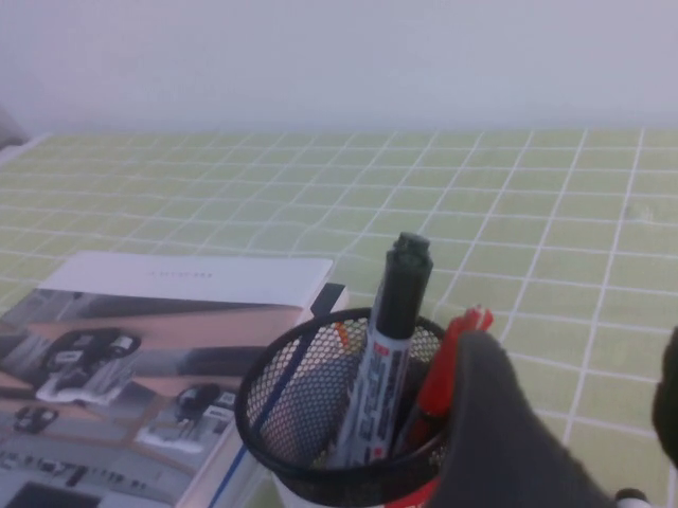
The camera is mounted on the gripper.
Guess how far the printed booklet @ (128, 350) is from the lens. About 35.4 cm.
Check whether the distance from the camera to the green checked tabletop @ (530, 212) is below 20 cm. Reply YES or NO. NO.
Looking at this photo, what's the depth of the black-capped marker @ (394, 339)? About 23.2 cm.
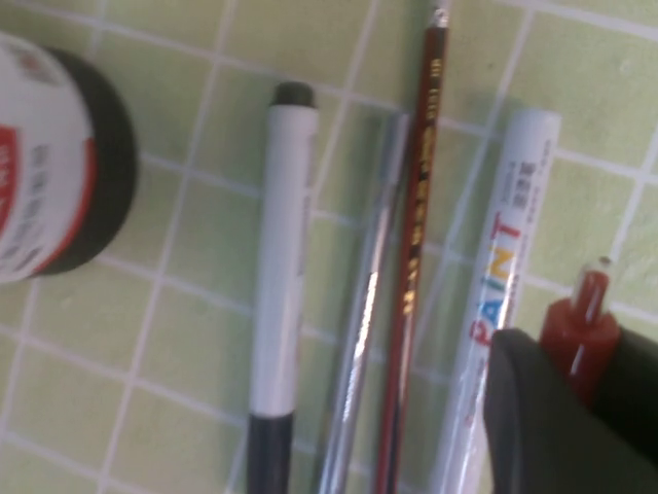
Guess how far the dark red pencil @ (416, 206) is from the lens. About 20.3 cm.
Check whether the distance from the camera to pixel (541, 228) is below 14 cm. Reply YES or NO. NO.
Looking at this photo, what's the depth of pixel (275, 286)? About 21.0 cm.
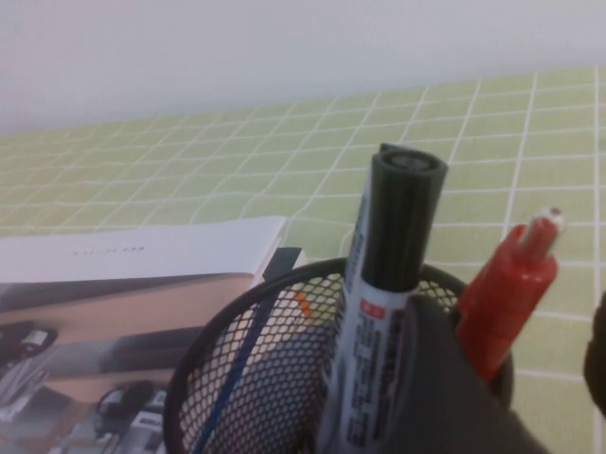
Guess how far the big black-capped marker @ (393, 256) is from the lens. About 13.4 cm.
Check whether the distance from the camera to the holder @ (238, 379) is below 40 cm. Reply YES or NO. YES.
Looking at this photo, what's the depth of the red pen @ (502, 288)? About 10.9 cm.
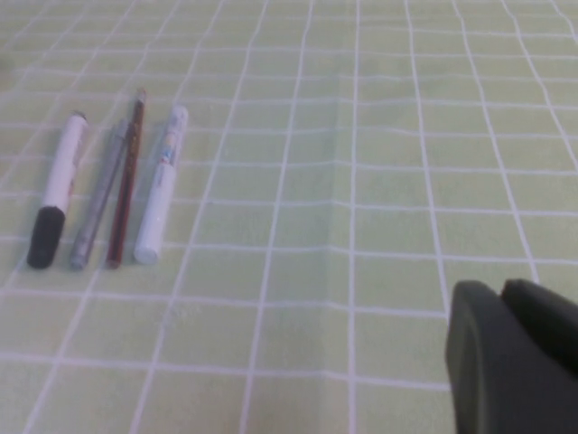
Guess how far the grey pen @ (102, 203) is from the lens. About 35.0 cm.
Check whether the distance from the camera to the white paint pen @ (161, 185) is below 20 cm. Reply YES or NO. NO.
Looking at this photo, what's the depth of pixel (568, 208)? About 32.8 cm.
